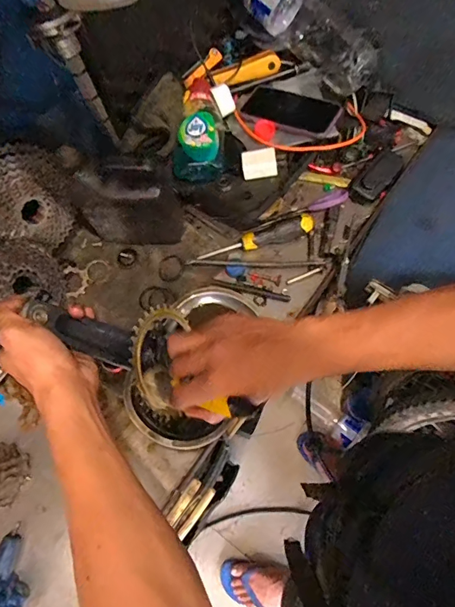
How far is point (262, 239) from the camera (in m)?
0.65
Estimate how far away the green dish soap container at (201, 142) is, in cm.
63.8
